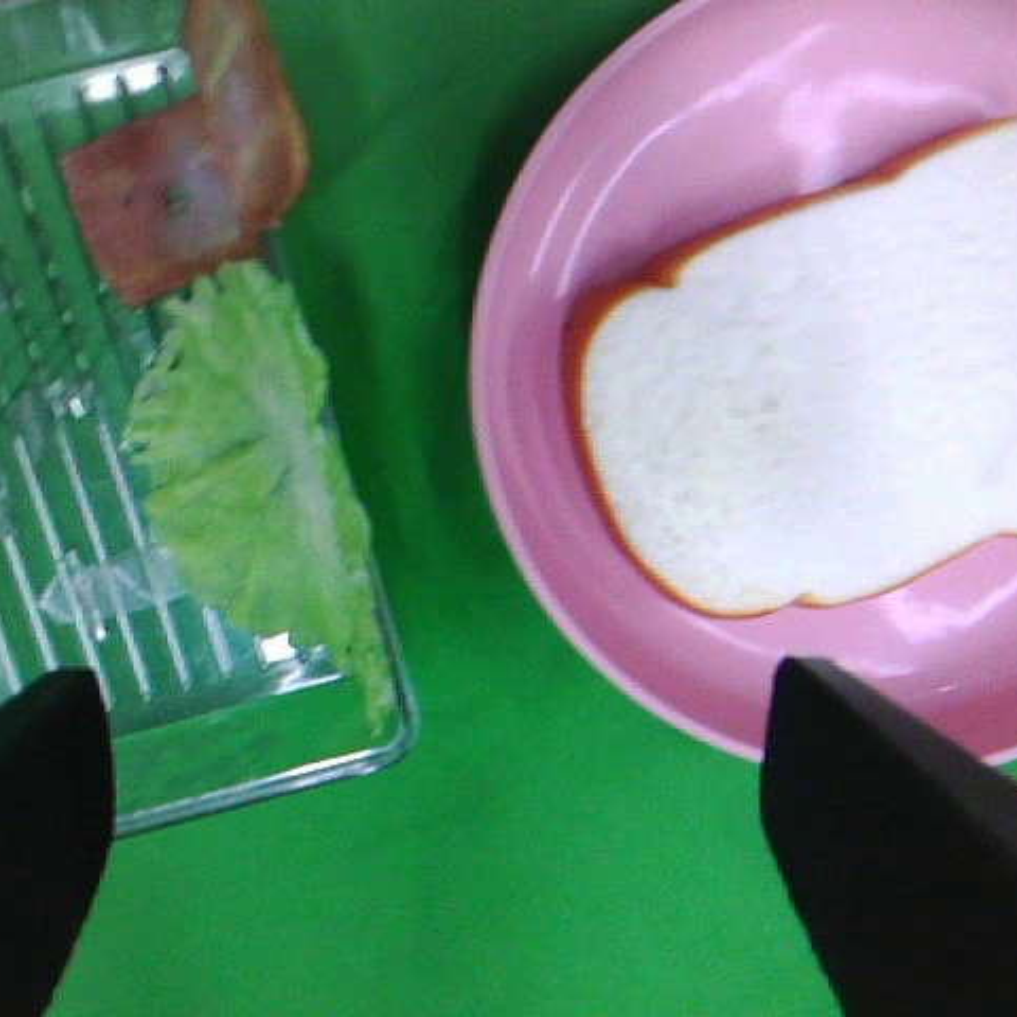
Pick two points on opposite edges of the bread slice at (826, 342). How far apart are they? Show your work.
Physical size ~ 10.0 cm
Edge pixels: (783, 207), (903, 582)
Apparent size = sqrt((903 - 783)**2 + (582 - 207)**2) = 394 px
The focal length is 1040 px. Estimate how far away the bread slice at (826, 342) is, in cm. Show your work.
Distance = focal length * physical size / apparent size = 1040 * 10.0 / 394 = 26.4 cm
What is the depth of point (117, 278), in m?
0.268
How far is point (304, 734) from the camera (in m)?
0.291
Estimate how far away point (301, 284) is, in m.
0.273
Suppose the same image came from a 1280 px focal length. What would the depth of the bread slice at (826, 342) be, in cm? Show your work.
Distance = focal length * physical size / apparent size = 1280 * 10.0 / 394 = 32.5 cm
